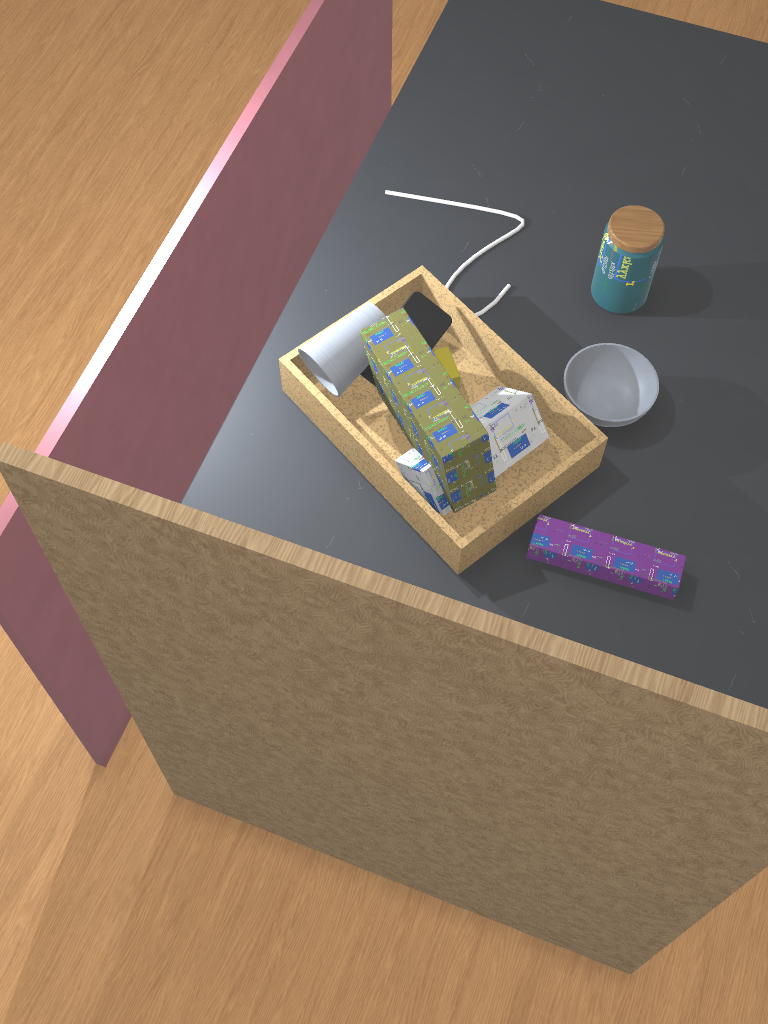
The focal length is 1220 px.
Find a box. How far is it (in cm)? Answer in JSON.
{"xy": [430, 409], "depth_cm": 147.8}
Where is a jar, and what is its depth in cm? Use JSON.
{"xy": [627, 259], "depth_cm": 169.6}
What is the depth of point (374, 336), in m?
1.536
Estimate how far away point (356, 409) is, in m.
1.720
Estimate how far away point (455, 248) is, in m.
1.865
